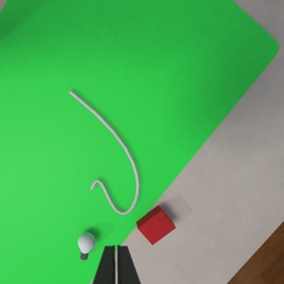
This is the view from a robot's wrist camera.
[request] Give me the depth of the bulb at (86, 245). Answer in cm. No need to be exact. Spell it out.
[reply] thirty-four centimetres
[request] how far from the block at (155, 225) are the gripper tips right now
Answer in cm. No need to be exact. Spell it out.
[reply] twenty-four centimetres
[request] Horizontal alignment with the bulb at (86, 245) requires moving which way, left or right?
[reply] left
